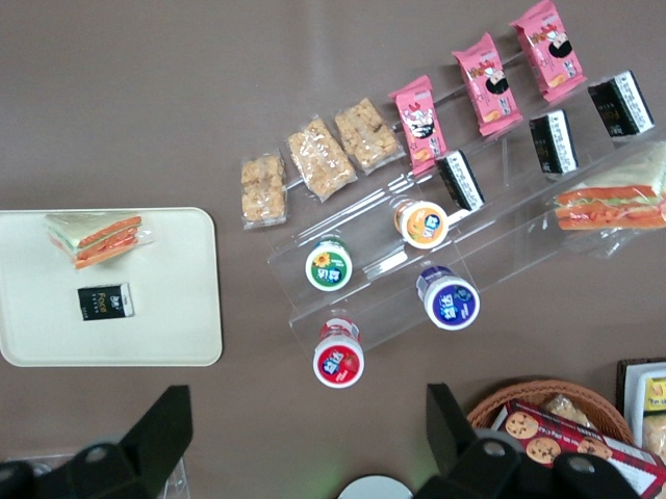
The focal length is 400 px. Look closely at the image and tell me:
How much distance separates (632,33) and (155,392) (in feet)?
3.090

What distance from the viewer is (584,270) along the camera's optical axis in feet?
2.103

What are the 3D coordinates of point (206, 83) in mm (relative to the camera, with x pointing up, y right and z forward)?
(255, -200, 609)

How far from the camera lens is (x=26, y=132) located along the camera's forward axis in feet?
2.054

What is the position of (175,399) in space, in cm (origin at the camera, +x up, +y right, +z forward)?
(-4.8, -5.1, 12.6)

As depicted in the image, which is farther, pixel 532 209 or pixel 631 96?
pixel 532 209

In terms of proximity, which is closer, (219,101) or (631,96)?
(631,96)

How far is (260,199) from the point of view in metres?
0.584

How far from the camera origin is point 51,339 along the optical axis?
2.221ft

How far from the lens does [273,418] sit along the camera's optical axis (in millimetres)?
693

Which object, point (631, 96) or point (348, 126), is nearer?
point (631, 96)

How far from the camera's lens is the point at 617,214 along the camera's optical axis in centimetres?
41.3

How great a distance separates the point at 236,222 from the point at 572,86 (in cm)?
52.2

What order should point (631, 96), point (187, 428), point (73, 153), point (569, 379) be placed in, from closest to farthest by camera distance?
point (187, 428) → point (631, 96) → point (73, 153) → point (569, 379)

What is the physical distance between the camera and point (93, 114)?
61.9 cm

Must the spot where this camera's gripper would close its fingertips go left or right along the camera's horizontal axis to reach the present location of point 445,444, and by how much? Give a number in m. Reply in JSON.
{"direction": "right", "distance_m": 0.040}

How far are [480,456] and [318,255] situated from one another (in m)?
0.387

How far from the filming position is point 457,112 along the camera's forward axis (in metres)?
0.602

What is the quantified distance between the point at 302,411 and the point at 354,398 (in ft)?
0.305

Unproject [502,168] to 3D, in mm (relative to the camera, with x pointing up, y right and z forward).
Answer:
(125, 252, 612)

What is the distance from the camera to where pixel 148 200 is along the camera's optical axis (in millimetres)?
639

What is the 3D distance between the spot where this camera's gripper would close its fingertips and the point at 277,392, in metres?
0.572

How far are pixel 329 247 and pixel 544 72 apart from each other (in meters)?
0.377

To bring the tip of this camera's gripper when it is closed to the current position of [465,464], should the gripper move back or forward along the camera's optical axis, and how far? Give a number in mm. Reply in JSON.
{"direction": "back", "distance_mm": 64}

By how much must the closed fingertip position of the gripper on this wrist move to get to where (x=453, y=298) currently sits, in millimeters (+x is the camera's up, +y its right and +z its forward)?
(3, 129, 259)

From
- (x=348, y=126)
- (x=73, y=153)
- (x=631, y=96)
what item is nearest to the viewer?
(x=631, y=96)

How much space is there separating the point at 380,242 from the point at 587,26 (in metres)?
0.438
